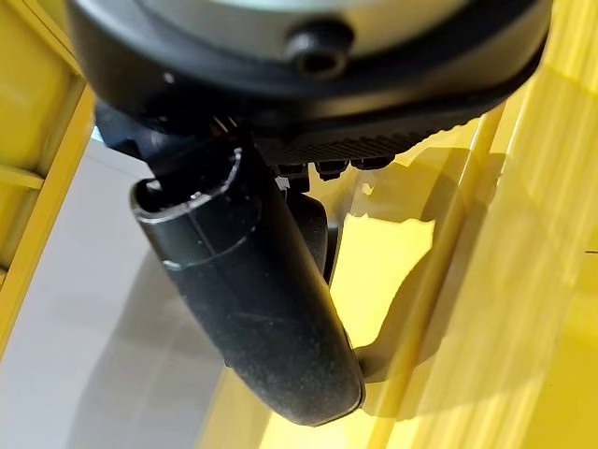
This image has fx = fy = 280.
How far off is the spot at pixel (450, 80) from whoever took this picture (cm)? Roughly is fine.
5 centimeters.
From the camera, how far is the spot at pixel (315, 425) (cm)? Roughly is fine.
8 centimeters.
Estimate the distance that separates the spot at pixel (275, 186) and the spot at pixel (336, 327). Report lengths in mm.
39 millimeters.
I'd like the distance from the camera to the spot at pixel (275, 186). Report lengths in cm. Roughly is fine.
6 centimeters.
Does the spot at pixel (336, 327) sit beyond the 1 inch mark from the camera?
Yes.
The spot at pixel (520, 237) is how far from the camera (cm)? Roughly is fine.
10 centimeters.
